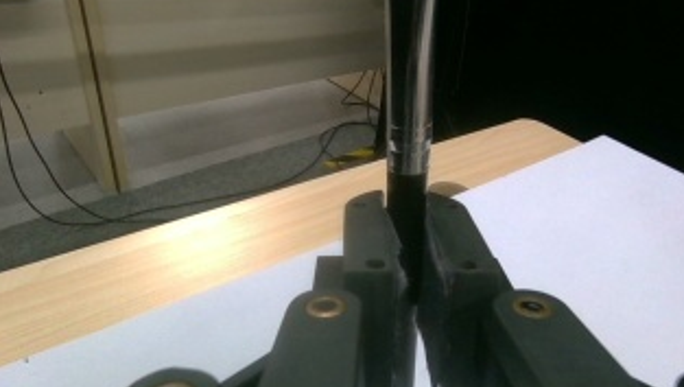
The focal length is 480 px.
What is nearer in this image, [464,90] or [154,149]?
[464,90]

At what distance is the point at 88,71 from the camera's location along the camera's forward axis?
48.36 inches

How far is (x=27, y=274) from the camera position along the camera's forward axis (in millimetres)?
322

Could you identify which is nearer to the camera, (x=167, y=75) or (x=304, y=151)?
(x=167, y=75)

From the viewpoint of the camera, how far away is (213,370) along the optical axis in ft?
0.825

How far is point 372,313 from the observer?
7.7 centimetres

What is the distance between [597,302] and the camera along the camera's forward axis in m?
0.329

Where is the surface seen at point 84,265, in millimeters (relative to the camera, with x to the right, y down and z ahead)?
(-180, 51, 334)

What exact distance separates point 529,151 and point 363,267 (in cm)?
52.9

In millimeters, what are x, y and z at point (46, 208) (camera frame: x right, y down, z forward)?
(-849, 45, 1384)

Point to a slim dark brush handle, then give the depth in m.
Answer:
(409, 106), 0.083 m

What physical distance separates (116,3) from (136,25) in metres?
0.071

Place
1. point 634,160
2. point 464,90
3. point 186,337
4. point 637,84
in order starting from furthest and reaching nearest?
point 464,90, point 637,84, point 634,160, point 186,337

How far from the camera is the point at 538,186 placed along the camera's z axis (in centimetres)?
45.2

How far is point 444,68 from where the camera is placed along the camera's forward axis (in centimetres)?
145.8

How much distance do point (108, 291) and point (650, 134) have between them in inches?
45.67

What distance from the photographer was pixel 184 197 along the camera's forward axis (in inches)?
60.14

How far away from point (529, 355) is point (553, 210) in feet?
1.308
